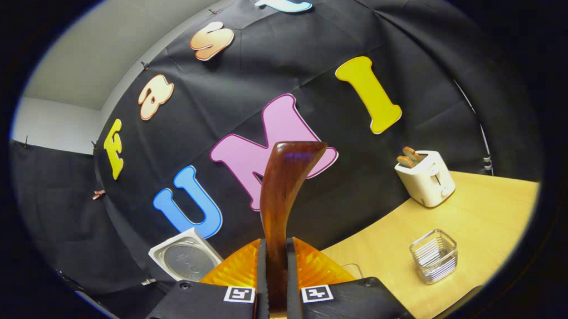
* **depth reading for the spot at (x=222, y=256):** 620 mm
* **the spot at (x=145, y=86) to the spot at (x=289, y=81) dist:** 741 mm
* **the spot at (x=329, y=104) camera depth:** 546 mm
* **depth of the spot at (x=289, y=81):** 554 mm
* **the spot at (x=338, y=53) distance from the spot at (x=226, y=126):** 510 mm
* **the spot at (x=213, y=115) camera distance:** 588 mm
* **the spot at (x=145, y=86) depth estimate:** 632 mm
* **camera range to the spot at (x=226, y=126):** 583 mm
